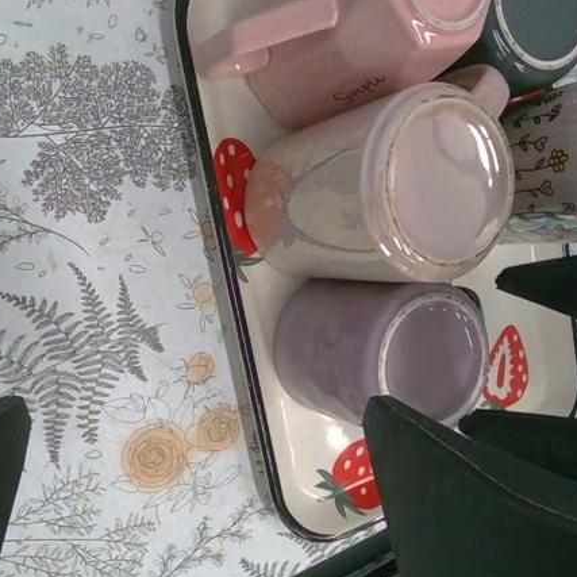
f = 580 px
Pick the item nearer the photo's right edge: the pink mug at column 330, row 52 or the dark mug at column 537, row 27?
the dark mug
Sweeping your gaze from the left side of the picture, which of the dark mug at column 537, row 27 or the pink mug at column 330, row 52 would you notice later?
the dark mug
